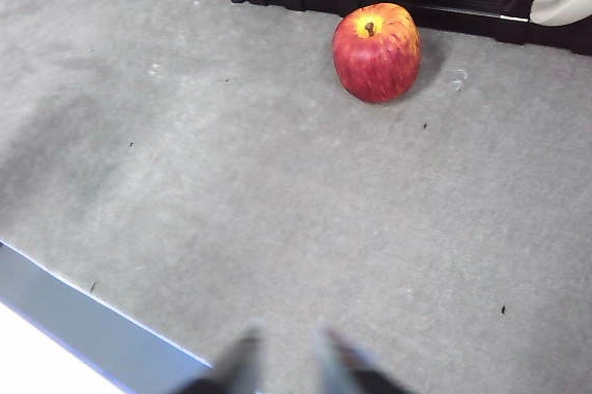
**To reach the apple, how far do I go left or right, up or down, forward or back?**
Right by 0.068m, up by 0.091m, forward by 0.278m.

